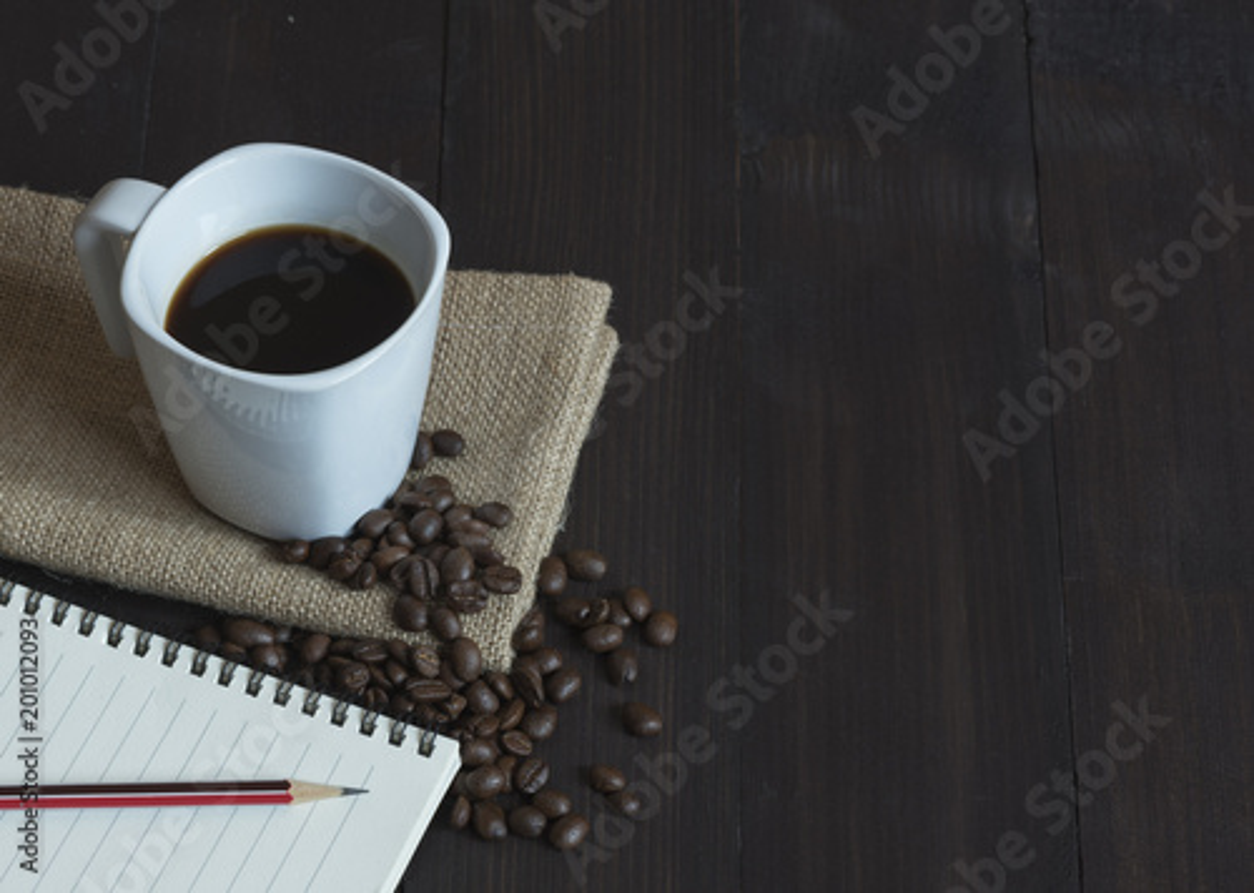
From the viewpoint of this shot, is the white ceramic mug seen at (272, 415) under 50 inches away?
Yes

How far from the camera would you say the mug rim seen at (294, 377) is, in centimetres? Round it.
65 centimetres

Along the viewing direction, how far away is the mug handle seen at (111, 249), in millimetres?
665 millimetres

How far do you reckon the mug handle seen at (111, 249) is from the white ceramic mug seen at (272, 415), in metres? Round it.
0.06 metres

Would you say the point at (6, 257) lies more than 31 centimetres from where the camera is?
Yes

